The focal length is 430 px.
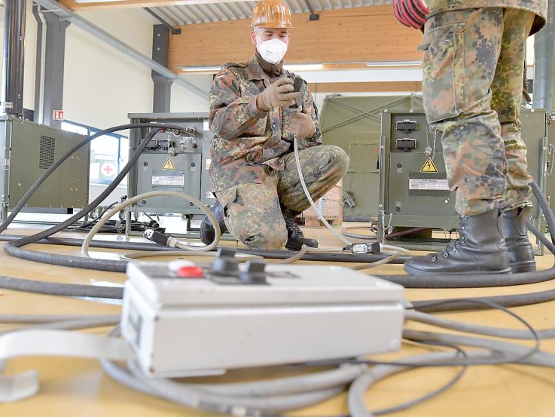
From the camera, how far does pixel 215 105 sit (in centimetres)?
177

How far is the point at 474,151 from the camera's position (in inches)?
40.4

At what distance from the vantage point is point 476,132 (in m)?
1.03

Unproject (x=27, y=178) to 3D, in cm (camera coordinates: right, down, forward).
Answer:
(-162, -20, 291)

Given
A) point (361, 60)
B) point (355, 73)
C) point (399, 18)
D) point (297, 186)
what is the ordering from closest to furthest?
1. point (399, 18)
2. point (297, 186)
3. point (361, 60)
4. point (355, 73)

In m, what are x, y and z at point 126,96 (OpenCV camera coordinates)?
(-2.79, -2.08, 8.14)

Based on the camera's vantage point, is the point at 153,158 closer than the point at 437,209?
No

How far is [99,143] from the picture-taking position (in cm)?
773

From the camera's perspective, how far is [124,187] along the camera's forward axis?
8.28m

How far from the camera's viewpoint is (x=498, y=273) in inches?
41.8

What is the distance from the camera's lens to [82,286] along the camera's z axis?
0.83 metres

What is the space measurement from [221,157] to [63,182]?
6.65ft

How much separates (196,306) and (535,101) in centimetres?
384

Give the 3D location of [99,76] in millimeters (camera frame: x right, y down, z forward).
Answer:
(-2988, -2229, 7461)

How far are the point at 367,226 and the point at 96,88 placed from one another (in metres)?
5.57

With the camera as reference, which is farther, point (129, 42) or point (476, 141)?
point (129, 42)

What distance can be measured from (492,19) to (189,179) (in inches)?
70.8

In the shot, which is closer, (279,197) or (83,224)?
(279,197)

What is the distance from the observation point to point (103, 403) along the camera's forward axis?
42 cm

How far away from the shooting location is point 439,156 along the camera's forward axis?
2.06 meters

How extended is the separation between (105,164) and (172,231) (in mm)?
5791

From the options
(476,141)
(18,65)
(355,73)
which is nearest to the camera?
(476,141)

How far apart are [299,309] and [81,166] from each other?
3530mm
